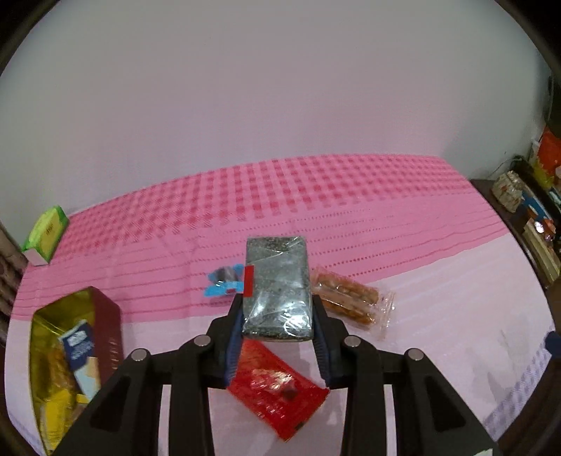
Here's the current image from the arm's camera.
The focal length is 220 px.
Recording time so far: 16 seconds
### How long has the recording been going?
The recording has been going for 16 seconds.

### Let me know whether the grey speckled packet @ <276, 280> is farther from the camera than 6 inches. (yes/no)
No

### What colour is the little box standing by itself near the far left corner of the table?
Green and white

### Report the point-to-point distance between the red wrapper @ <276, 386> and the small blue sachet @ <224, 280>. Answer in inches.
~4.5 inches

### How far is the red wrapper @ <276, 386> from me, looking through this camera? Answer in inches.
~6.1 inches

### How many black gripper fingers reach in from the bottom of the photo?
Two

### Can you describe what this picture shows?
A black gripper holds a packet over a table with a pink checked cloth, with other wrapped items lying around and boxes of packets at the sides.

